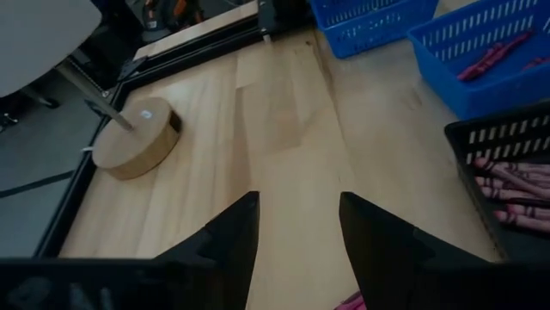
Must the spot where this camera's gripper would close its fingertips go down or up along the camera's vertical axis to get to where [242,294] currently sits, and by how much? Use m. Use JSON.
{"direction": "down", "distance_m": 0.019}

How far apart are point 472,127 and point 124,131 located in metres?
0.43

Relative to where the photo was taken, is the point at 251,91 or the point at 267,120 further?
the point at 251,91

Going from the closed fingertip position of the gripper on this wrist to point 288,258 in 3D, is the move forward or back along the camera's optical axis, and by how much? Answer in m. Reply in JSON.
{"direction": "forward", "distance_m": 0.143}

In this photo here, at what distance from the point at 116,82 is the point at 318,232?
0.53 m

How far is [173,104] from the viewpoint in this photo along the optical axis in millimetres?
482

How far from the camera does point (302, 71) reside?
0.41 meters

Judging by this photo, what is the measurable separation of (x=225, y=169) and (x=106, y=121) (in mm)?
286

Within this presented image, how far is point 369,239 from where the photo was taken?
0.263 feet

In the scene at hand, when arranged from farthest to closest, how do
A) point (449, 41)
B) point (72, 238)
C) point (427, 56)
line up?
point (72, 238), point (449, 41), point (427, 56)

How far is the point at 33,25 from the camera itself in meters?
0.26

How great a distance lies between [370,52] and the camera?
381 millimetres

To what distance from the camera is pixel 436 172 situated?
0.825ft

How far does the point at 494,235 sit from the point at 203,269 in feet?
0.66

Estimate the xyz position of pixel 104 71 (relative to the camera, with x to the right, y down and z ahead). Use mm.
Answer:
(-1555, -771, 2486)

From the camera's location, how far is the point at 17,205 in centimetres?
196.2

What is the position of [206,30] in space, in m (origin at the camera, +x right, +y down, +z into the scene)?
(-0.151, -0.272, 0.594)

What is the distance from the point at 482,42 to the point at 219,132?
0.34 metres

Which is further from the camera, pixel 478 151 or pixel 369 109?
pixel 369 109

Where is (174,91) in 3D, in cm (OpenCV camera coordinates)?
(-18.6, -12.0, 50.7)

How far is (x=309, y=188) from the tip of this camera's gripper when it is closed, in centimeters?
18.1

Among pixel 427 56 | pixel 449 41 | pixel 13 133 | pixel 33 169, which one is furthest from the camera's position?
pixel 13 133

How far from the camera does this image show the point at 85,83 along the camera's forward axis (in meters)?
0.35

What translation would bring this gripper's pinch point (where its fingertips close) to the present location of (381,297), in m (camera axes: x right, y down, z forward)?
(0.018, 0.018, -0.035)

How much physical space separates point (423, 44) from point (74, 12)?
1.219ft

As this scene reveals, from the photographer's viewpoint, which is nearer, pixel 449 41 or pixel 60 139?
pixel 449 41

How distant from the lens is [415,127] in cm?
28.7
